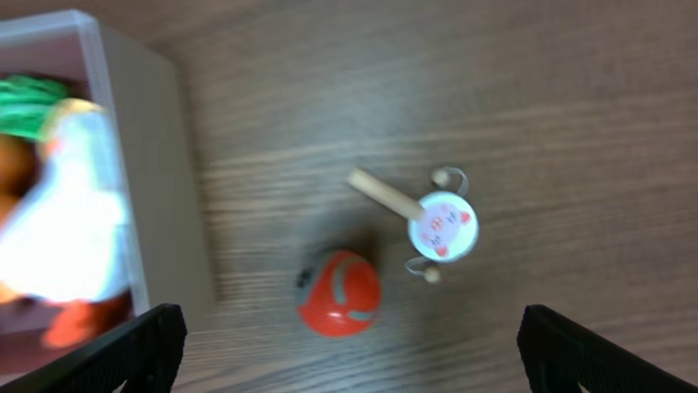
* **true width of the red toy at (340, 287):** 5.2 centimetres
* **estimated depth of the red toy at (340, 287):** 21.7 centimetres
